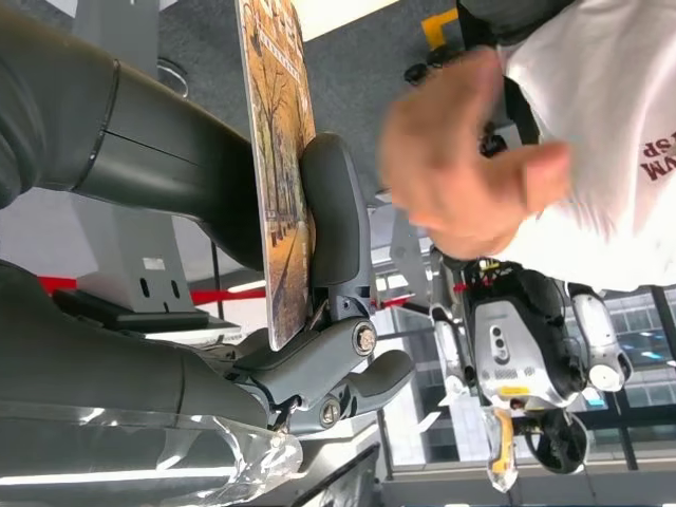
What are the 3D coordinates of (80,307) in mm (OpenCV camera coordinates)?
(-564, 119, 962)

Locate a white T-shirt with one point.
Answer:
(651,138)

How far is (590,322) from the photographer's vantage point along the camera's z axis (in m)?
1.510

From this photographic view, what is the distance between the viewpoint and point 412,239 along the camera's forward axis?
12.484ft

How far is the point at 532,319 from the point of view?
65.20 inches

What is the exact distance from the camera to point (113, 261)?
1018mm

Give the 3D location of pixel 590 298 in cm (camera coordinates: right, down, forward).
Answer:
(82.7, 14.8, 152.4)

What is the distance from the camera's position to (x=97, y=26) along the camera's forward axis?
3.664 ft

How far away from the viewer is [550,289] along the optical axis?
1.684m

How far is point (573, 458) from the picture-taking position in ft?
5.421

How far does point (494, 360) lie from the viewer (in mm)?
1693
